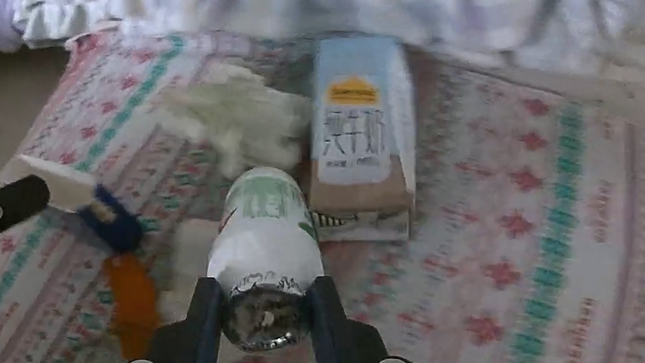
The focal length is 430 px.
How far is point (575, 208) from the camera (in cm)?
18.1
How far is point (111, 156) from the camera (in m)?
0.299
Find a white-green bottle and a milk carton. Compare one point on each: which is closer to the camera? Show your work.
White-green bottle: pixel (265, 255), depth ≈ 12.0 cm
Milk carton: pixel (365, 137), depth ≈ 20.0 cm
Compare the depths: 12.0 < 20.0
Closer: white-green bottle
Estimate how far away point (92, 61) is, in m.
0.384
